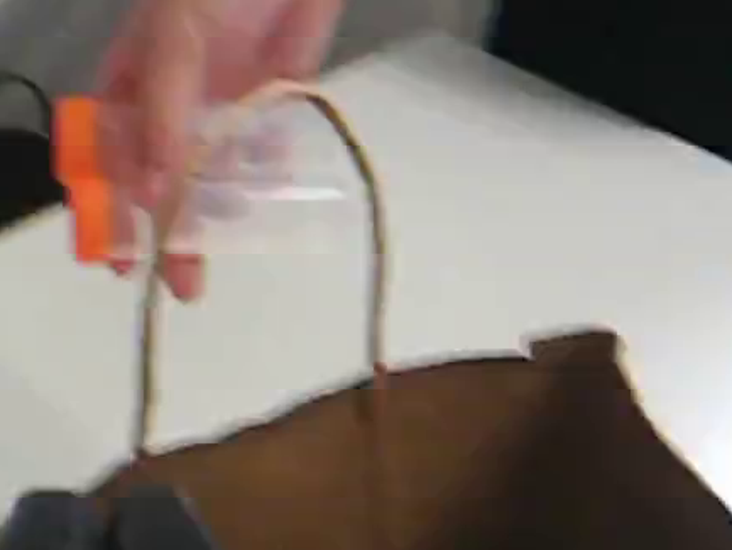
pixel (360,83)-pixel (230,308) closer to camera:
Pixel (230,308).
estimated depth of pixel (313,308):
83 cm.
Euclidean distance pixel (60,383) to pixel (360,83):
35 cm.
Euclidean distance pixel (188,346) to pixel (293,310):
7 cm.
